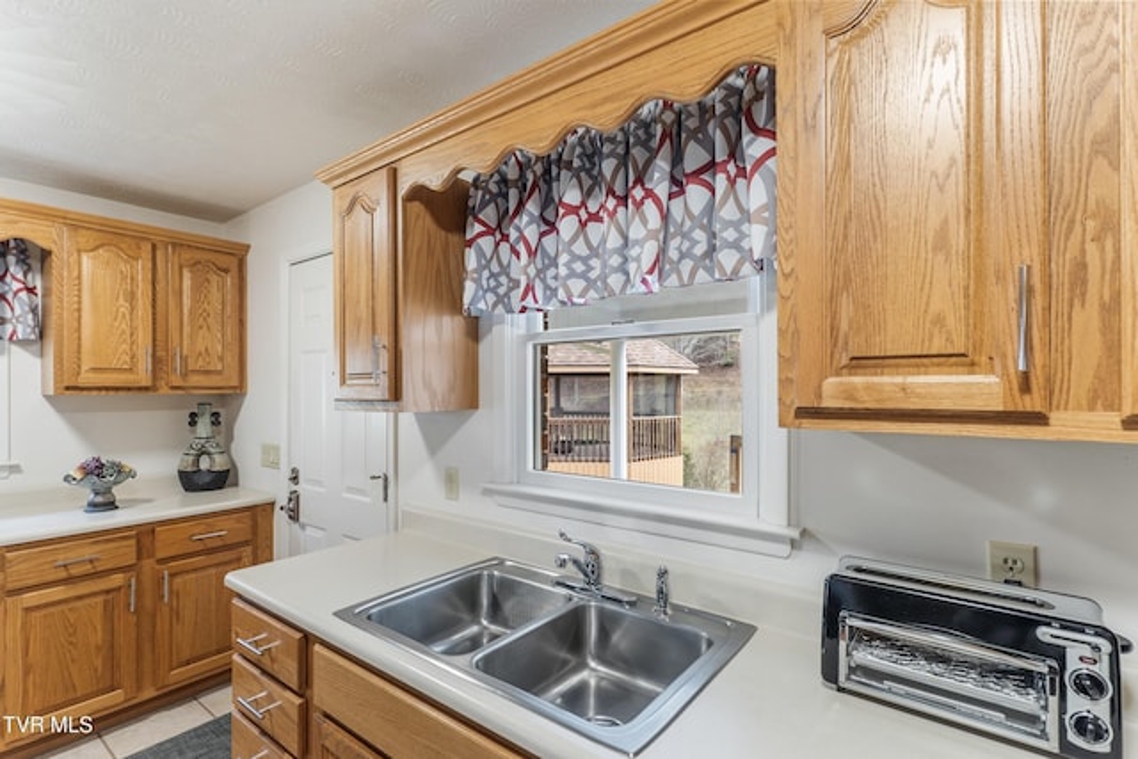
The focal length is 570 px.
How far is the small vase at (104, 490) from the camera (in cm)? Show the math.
Edge pixels: (63, 475), (135, 476)
Actual size ≈ 30.8 cm
Size in the image = sqrt((135 - 63)^2 + (476 - 475)^2) = 72 px
Distance = focal length * actual size / size in the image = 570 * 30.8 / 72 = 243.8 cm
